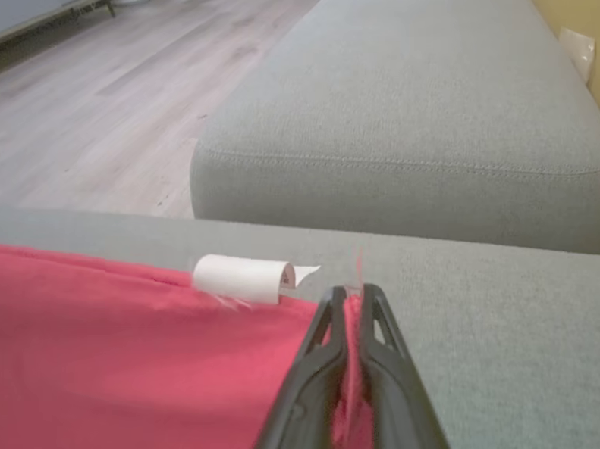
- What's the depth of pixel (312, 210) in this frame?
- about 46.9 centimeters
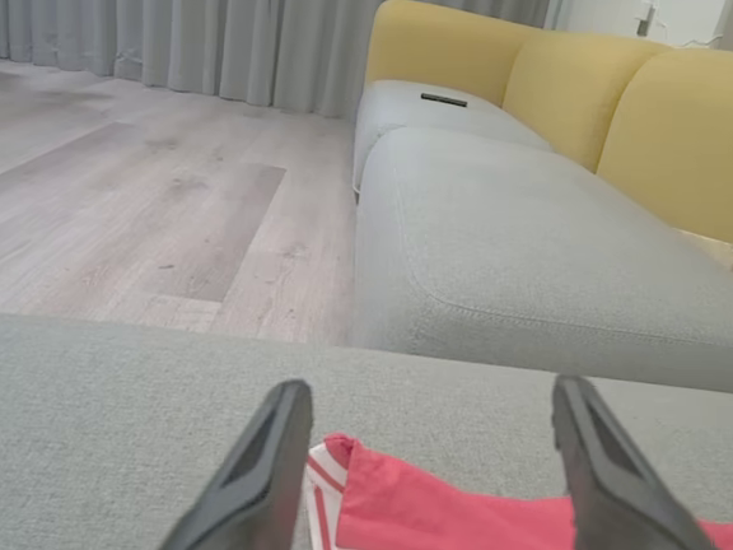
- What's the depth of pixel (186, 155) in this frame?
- about 239.5 centimeters
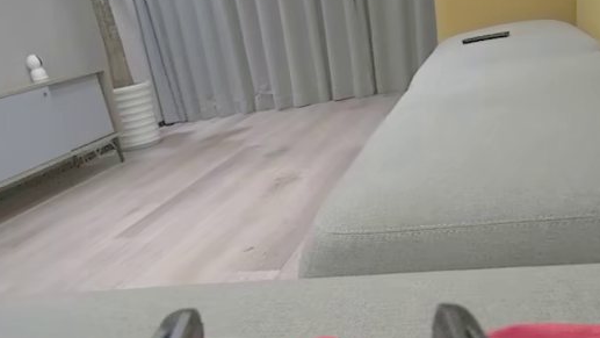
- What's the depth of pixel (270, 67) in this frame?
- about 407.7 centimeters
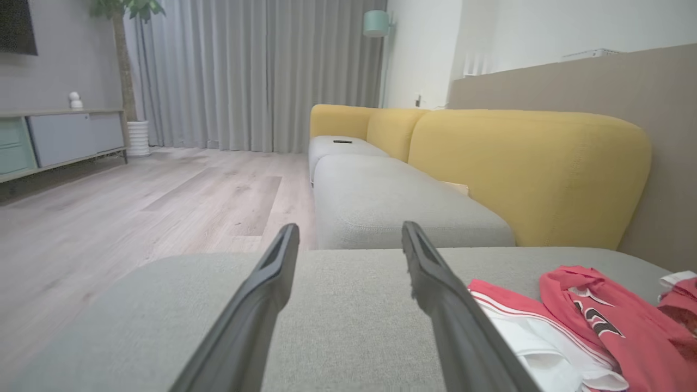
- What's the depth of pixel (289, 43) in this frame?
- about 331.6 centimeters
